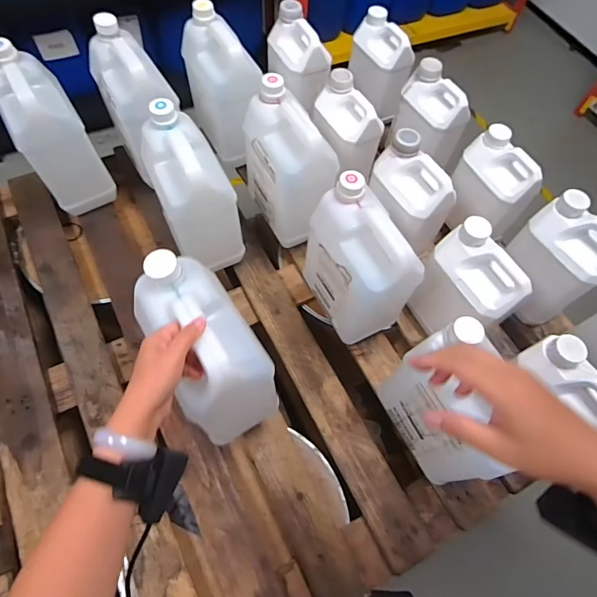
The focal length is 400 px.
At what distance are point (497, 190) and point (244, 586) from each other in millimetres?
843

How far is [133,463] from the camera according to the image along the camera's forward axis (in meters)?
0.378

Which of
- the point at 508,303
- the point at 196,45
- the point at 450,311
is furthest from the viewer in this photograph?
the point at 196,45

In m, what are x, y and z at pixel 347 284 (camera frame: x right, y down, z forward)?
(0.080, -0.023, 0.656)

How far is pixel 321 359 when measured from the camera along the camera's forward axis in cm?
80.9

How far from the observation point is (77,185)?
86.8 centimetres

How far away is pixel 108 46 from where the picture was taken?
799 mm

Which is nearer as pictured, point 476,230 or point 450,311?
point 476,230

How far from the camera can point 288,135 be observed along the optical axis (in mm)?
714

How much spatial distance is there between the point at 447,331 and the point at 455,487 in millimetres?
348

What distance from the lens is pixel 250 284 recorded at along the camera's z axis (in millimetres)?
879

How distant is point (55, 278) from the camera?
864 mm

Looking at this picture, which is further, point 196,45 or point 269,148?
point 196,45

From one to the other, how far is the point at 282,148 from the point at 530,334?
2.295ft

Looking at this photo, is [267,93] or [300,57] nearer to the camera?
[267,93]

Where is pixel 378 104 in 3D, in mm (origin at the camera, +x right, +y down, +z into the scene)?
(205, -497, 1038)

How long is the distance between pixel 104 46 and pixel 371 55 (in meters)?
0.594

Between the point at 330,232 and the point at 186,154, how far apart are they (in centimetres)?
25.7

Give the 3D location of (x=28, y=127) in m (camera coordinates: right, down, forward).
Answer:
(-0.486, -0.308, 0.728)

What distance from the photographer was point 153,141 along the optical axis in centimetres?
69.9

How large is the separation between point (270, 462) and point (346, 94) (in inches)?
29.46

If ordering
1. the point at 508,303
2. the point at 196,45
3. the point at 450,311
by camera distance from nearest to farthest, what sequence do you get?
the point at 508,303 < the point at 450,311 < the point at 196,45

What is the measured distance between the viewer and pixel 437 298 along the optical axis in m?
0.757
